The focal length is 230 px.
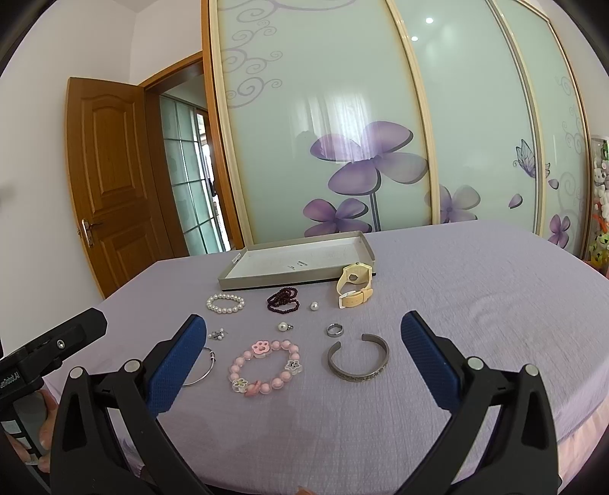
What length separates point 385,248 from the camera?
51.4cm

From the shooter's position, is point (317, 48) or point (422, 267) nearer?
point (422, 267)

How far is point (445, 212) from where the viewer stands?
36.63 inches

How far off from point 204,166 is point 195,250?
1.169 m

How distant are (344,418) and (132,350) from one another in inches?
13.00

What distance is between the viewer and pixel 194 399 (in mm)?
196

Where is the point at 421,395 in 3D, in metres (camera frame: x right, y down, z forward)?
(0.109, 0.137, 0.166)

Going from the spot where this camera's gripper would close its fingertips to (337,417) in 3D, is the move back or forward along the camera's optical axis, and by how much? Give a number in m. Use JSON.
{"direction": "forward", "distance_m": 0.038}

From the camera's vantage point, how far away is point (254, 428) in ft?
0.537

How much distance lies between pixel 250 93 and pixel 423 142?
0.746 metres

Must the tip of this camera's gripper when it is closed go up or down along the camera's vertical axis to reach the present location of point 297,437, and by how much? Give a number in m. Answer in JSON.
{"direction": "down", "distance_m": 0.126}

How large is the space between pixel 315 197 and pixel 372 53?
695 millimetres

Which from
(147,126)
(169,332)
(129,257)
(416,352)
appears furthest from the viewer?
(147,126)

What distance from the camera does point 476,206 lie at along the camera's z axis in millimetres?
905

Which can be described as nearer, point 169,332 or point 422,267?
point 169,332

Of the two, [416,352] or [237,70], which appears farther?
[237,70]

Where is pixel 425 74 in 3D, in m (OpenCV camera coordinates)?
(0.530, -0.755, 0.713)

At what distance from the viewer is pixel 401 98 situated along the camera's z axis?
758 millimetres

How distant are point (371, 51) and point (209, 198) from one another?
2.643 meters

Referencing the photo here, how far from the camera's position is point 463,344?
205 mm

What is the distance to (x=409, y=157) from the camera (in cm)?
84.3

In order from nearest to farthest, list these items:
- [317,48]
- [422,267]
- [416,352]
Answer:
1. [416,352]
2. [422,267]
3. [317,48]

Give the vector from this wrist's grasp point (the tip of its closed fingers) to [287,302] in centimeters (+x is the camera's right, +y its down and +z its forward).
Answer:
(-2.8, 5.2, 24.0)

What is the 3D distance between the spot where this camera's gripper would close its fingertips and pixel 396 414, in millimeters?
137

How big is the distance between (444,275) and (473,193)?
836mm

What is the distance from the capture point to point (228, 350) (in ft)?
0.900

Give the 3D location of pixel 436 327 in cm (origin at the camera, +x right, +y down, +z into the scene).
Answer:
(16.3, 9.9, 24.4)
